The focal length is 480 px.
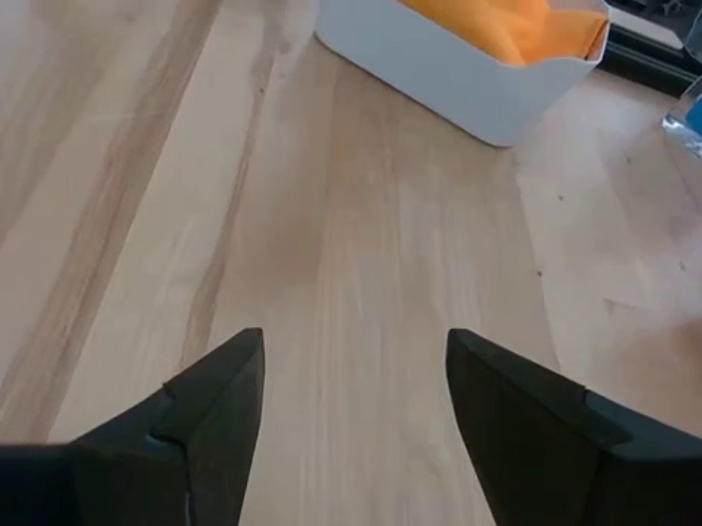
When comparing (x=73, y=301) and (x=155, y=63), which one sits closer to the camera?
(x=73, y=301)

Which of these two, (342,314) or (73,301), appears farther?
(342,314)

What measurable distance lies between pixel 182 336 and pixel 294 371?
0.166ft

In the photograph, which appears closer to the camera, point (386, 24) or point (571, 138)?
point (386, 24)

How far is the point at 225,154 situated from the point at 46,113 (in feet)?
0.31

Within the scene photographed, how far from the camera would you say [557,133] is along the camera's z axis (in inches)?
16.08

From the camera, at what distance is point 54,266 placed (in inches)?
7.58

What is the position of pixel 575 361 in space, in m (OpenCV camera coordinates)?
(0.123, 0.054, 0.272)

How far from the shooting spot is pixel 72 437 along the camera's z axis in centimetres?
16.2

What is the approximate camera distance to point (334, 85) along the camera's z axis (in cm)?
33.5

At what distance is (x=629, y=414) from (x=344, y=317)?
16.6 cm

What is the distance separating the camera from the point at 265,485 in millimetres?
177

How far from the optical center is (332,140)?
30.1 centimetres

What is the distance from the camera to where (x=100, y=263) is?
20.1 centimetres

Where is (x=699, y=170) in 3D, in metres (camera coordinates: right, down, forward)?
(0.320, -0.086, 0.463)

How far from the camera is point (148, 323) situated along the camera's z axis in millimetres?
194

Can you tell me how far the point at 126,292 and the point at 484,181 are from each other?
24.2 cm

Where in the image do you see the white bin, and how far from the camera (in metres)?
[442, 66], 0.339 metres
